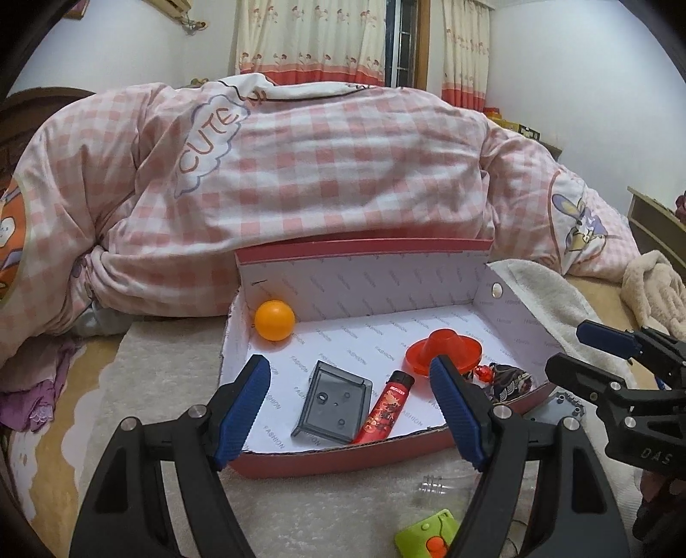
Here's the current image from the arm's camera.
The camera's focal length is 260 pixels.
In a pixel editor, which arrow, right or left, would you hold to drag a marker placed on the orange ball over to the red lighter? Right
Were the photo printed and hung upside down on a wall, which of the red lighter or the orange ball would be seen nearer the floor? The orange ball
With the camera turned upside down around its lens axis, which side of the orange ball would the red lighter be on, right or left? Left
